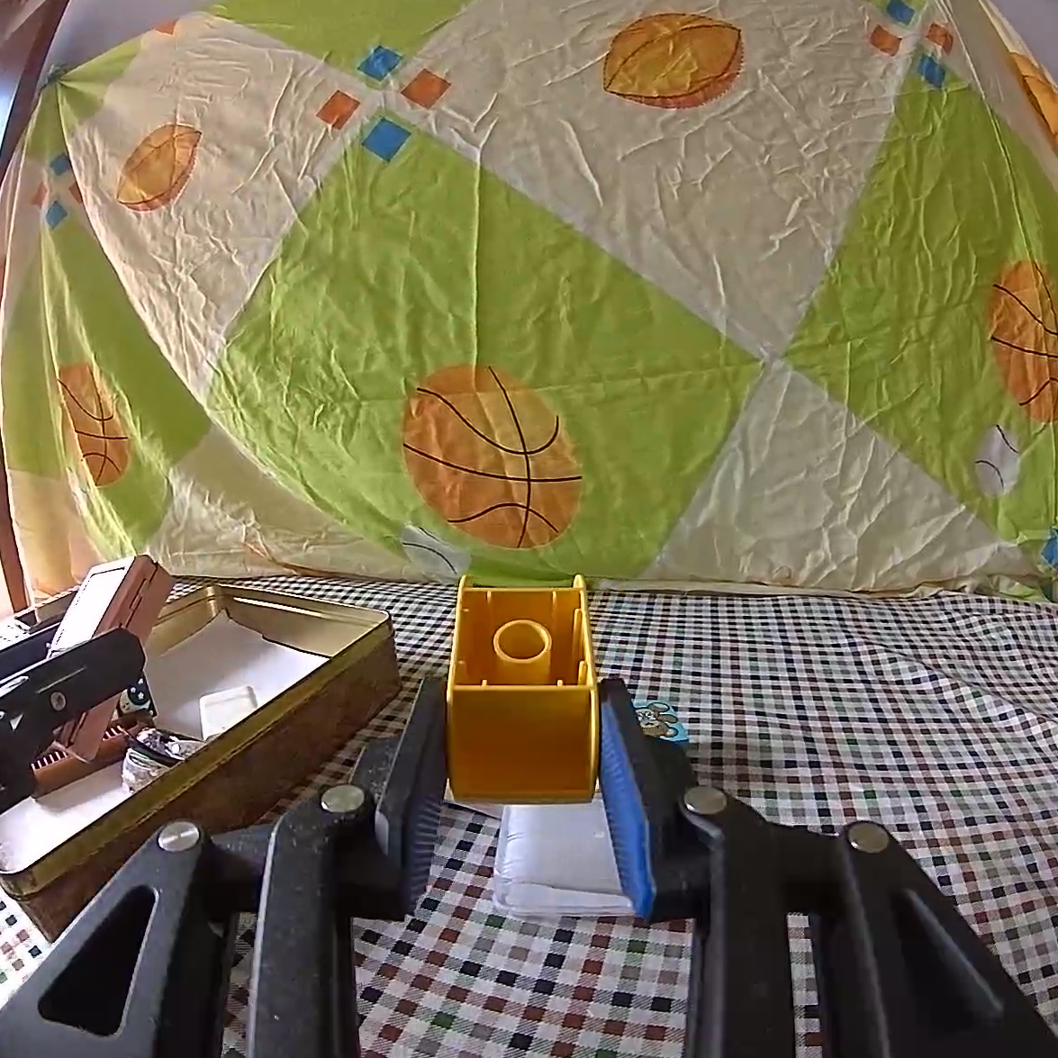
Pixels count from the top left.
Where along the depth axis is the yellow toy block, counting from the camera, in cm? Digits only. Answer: 12
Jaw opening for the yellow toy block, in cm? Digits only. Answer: 3
